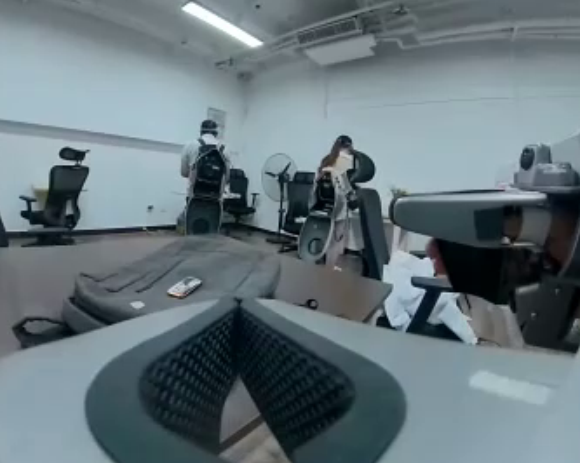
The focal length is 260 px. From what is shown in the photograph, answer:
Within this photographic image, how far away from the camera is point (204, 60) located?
3676mm

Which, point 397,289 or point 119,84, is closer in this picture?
point 397,289

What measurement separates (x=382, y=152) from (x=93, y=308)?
12.157 ft

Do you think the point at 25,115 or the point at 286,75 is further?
the point at 286,75

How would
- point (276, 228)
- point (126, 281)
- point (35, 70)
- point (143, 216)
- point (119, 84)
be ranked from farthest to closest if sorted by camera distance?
point (276, 228)
point (143, 216)
point (119, 84)
point (35, 70)
point (126, 281)

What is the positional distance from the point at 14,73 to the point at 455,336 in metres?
4.352

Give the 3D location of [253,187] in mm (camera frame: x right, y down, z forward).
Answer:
(-650, -796, 4669)

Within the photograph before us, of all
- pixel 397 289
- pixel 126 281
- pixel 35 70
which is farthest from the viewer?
pixel 35 70

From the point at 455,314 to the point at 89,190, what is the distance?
12.807 ft

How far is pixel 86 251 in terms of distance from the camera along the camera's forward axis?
26.09 inches

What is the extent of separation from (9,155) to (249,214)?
3.868 m

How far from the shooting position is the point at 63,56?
197.8cm

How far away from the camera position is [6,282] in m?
0.371

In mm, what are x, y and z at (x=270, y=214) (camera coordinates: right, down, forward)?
(-324, -281, 4555)

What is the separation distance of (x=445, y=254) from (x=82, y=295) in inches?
17.75

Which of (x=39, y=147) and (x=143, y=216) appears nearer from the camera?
(x=39, y=147)

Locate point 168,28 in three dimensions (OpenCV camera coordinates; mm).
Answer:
(-1601, -2775, 2641)

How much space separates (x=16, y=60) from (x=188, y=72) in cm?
258.0

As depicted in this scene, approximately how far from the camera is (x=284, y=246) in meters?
3.929

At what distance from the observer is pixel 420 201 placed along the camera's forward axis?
0.172m

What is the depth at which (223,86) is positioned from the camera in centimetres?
414.0

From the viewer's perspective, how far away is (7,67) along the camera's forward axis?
1495 millimetres

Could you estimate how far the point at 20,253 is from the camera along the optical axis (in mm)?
511
